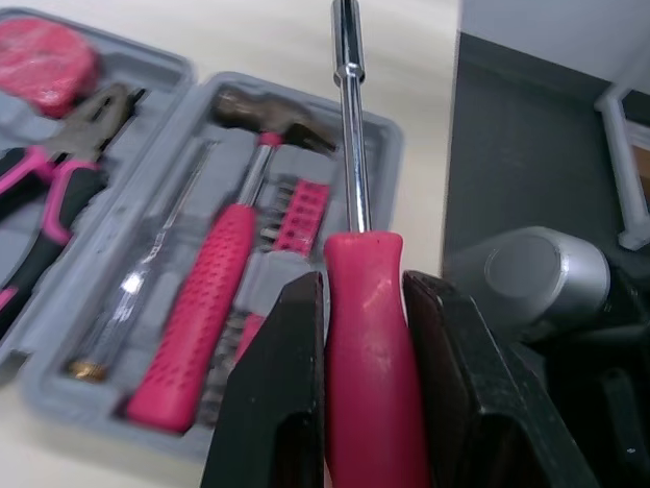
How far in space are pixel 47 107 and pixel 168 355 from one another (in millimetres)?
152

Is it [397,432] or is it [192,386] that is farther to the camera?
[192,386]

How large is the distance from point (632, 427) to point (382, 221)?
0.167 meters

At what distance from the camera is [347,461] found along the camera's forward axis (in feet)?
0.231

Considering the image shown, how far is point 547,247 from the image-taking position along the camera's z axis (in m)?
0.302

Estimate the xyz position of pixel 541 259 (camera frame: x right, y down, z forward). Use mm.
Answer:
(160, 11, 301)

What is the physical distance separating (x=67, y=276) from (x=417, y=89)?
0.249 meters

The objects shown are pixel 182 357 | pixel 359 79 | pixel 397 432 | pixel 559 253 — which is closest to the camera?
pixel 397 432

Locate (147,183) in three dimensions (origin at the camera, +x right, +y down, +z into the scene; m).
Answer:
(-0.084, -0.029, 0.194)

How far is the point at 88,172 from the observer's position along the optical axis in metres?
0.191

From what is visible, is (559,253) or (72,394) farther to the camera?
(559,253)

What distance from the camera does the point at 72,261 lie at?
0.548 feet

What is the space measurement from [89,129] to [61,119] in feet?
0.087

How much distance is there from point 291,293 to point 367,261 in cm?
1.9

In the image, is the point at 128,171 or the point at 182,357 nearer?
the point at 182,357

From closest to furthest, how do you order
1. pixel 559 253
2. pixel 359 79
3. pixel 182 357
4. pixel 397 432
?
pixel 397 432
pixel 359 79
pixel 182 357
pixel 559 253

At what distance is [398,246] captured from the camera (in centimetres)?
9.4

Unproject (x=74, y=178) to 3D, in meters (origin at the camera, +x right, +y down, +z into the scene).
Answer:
(-0.114, -0.030, 0.187)

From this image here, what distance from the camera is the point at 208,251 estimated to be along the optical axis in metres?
0.182

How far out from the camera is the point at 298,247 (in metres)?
0.192

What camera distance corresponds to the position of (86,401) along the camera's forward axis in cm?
14.1

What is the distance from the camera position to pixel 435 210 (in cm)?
23.8

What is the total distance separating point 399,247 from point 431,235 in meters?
0.142
